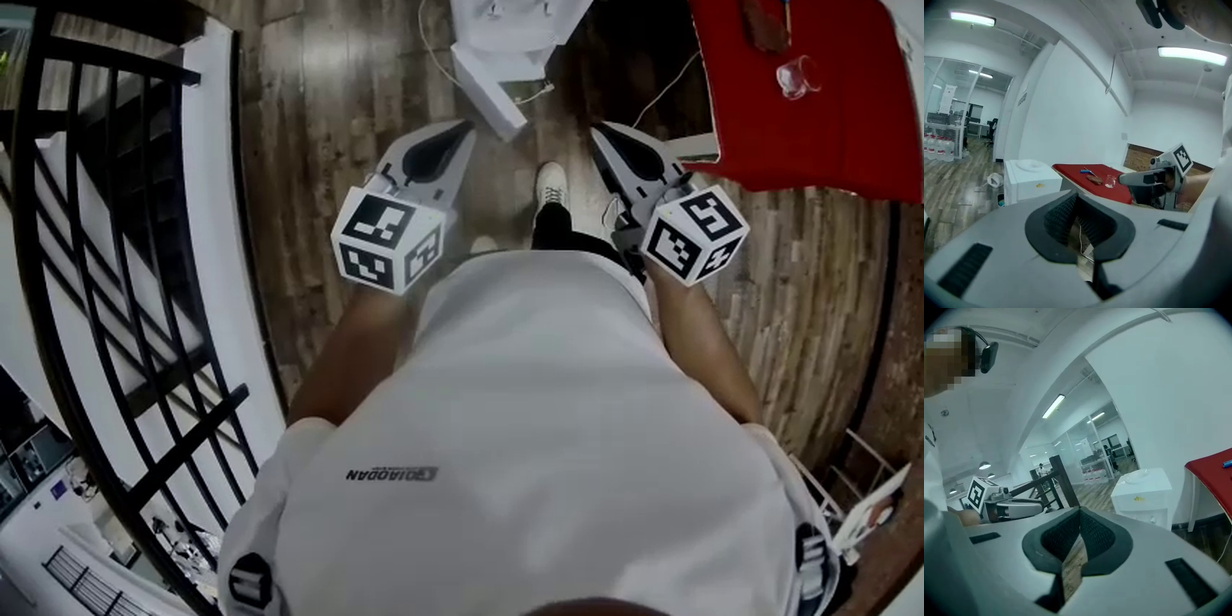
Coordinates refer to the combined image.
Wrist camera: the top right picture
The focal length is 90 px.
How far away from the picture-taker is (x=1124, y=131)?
2.301 m

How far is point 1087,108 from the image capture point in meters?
1.126

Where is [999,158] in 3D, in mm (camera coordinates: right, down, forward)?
(-2040, 130, 1937)

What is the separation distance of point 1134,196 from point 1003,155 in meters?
2.684

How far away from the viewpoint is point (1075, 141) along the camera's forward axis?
114.6 cm

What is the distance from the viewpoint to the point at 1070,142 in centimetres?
108.6

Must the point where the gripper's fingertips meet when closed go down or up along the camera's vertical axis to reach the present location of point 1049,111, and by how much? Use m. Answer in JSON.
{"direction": "up", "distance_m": 0.467}

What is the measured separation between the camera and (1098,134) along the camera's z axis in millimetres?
1461

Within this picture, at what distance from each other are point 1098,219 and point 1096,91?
149.4 cm

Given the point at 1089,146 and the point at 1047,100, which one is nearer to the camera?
the point at 1047,100

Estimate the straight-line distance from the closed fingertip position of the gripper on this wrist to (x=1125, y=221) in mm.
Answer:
66

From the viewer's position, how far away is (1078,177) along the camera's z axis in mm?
816

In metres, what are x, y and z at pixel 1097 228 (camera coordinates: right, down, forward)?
(0.018, 0.072, 0.072)

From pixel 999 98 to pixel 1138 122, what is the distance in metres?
5.264

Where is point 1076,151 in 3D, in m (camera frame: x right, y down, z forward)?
(-0.020, -0.036, 1.207)

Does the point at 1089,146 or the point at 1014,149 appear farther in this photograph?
the point at 1089,146

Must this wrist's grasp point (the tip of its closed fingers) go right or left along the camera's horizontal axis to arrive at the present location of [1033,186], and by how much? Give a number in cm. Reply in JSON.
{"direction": "left", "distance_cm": 21.7}

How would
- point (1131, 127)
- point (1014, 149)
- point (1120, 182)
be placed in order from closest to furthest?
point (1120, 182)
point (1014, 149)
point (1131, 127)

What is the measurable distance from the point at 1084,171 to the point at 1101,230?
93.4 centimetres

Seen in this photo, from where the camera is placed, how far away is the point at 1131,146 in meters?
2.375

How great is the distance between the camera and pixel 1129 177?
0.566 ft

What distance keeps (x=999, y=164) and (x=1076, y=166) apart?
2.119m

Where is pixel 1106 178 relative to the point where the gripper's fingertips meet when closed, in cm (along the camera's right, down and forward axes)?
(31.9, 23.4, 90.2)

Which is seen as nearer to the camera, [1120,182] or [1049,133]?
[1120,182]

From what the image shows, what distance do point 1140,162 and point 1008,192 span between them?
107.11 inches

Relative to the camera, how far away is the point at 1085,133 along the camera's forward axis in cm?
123.3

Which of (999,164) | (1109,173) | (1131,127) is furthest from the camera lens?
(1131,127)
